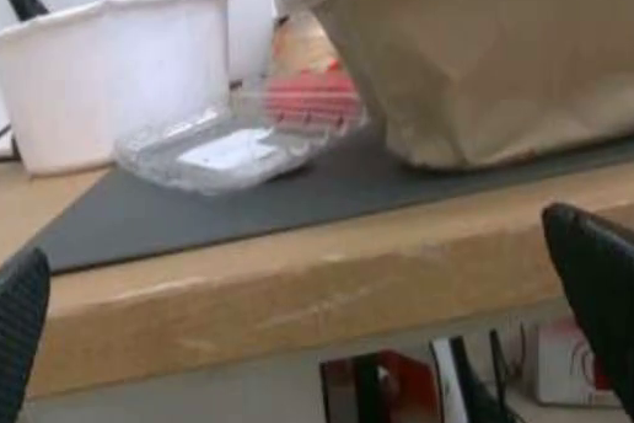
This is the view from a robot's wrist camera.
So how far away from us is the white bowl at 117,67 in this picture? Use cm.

45.6 centimetres

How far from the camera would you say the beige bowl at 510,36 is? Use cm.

20.9 centimetres

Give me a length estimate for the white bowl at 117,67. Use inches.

7.3 inches

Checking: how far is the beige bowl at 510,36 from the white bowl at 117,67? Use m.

0.313 metres

